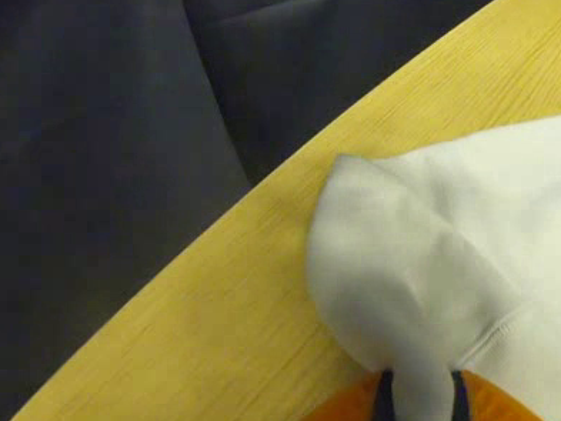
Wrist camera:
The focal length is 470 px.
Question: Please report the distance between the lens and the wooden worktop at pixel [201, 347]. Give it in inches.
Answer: about 7.0 inches

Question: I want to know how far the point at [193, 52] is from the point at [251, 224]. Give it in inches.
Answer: about 14.9 inches

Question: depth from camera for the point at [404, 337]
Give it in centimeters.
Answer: about 13.8 centimeters

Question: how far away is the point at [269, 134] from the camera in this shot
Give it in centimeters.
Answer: about 58.9 centimeters

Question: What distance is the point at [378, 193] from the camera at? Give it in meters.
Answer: about 0.185 meters

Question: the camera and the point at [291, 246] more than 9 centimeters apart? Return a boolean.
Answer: true

